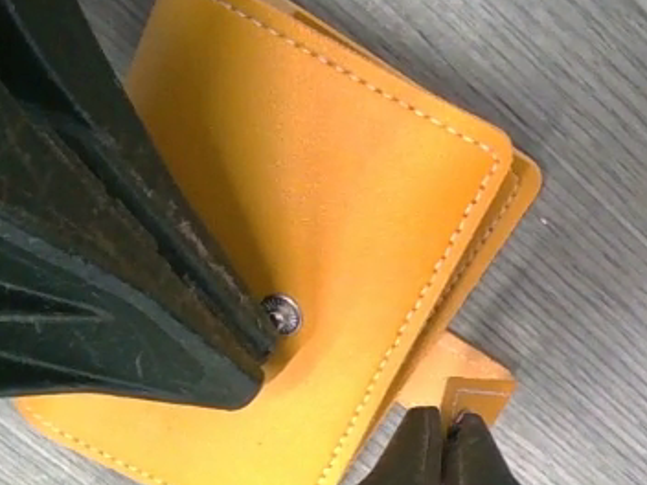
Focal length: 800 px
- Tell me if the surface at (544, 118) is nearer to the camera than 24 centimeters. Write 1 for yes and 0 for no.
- 1
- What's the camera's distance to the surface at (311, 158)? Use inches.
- 5.6 inches
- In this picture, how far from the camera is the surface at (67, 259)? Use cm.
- 11.0 centimeters
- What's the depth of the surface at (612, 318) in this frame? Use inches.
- 6.4 inches
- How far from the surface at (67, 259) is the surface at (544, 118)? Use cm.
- 9.2 centimeters
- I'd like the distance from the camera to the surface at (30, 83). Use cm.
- 11.0 centimeters
